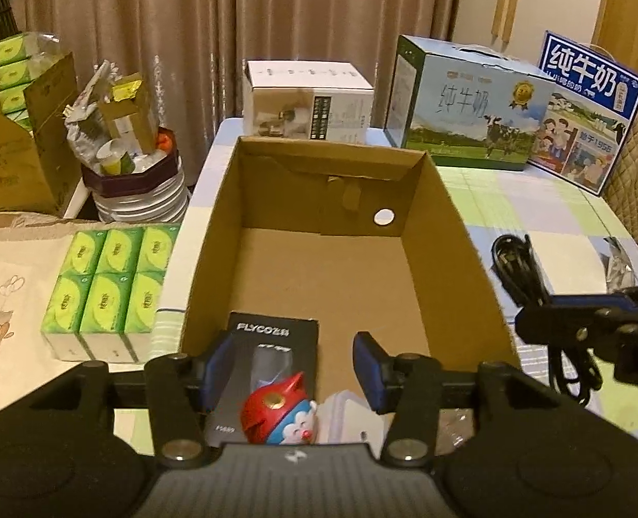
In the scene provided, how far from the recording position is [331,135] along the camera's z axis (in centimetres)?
56.8

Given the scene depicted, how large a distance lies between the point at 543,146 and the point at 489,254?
35.8 cm

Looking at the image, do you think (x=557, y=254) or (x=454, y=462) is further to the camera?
(x=557, y=254)

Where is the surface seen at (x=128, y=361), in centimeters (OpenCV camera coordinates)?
(-32.7, 18.1, 59.3)

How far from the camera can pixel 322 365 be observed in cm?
35.2

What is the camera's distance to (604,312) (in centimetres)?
12.2

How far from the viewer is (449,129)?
590mm

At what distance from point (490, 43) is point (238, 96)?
96.3 centimetres

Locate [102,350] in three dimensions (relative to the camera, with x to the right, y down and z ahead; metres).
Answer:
(-0.364, 0.159, 0.567)

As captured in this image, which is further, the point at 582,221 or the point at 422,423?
the point at 582,221

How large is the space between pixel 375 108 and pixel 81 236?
4.151 feet

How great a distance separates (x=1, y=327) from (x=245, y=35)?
1.237m

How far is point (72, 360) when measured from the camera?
57.7 centimetres

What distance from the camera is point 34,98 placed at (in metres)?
0.706

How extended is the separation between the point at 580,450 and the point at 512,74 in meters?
0.637

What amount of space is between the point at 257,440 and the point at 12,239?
3.152 feet

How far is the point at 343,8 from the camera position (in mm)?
1239

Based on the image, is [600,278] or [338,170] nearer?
[338,170]

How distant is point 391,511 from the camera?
0.048 meters

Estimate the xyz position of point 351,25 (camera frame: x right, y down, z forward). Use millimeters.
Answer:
(135, -893, 1280)

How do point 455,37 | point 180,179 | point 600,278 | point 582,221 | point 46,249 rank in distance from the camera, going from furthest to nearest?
1. point 455,37
2. point 180,179
3. point 46,249
4. point 582,221
5. point 600,278

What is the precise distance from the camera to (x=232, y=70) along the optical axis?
133.9 centimetres

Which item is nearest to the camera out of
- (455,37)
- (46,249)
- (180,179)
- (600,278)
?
(600,278)
